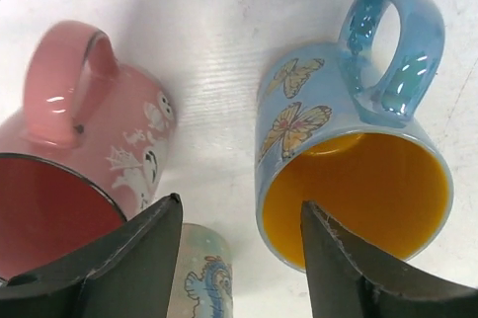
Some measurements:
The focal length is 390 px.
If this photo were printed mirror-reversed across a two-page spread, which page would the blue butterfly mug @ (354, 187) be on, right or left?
left

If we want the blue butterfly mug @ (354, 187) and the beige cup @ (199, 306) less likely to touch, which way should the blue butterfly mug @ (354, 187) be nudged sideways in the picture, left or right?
right

